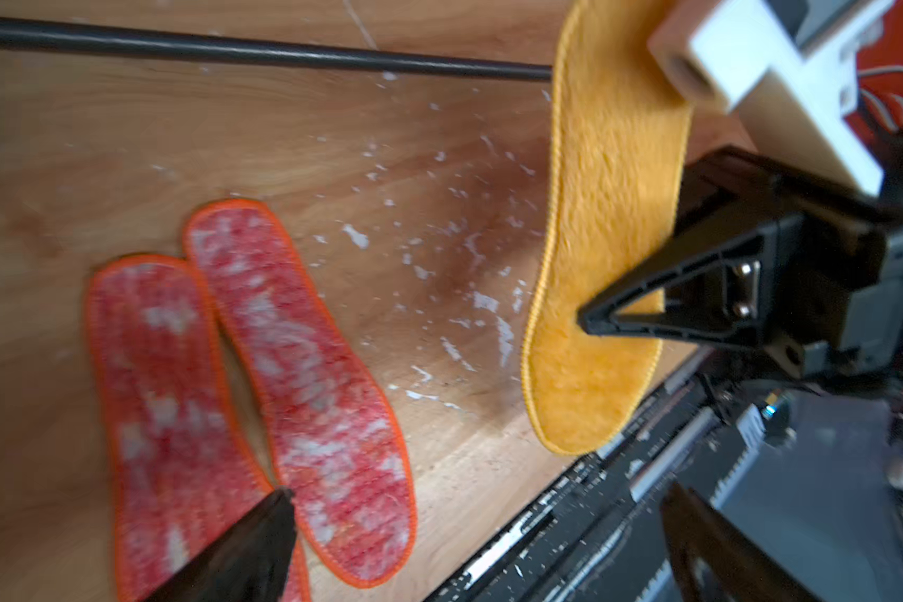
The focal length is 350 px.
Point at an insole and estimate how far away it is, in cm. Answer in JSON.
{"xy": [339, 457], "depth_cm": 22.1}
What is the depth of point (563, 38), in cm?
13.3
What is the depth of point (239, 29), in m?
0.251
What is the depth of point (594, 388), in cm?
21.0
